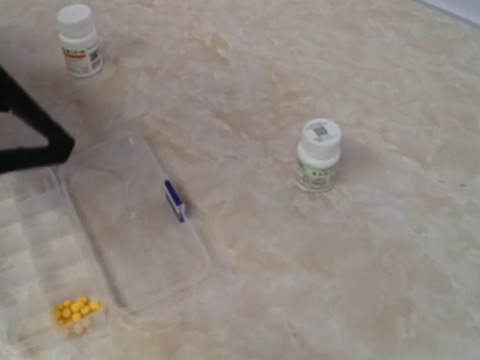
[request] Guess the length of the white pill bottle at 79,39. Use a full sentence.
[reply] The longest visible dimension of the white pill bottle at 79,39 is 6.3 cm.
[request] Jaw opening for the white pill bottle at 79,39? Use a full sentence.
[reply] Width-wise, the white pill bottle at 79,39 comes in at 3.2 cm.
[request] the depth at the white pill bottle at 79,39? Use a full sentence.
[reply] The estimated depth of the white pill bottle at 79,39 from the camera is 44.8 cm.
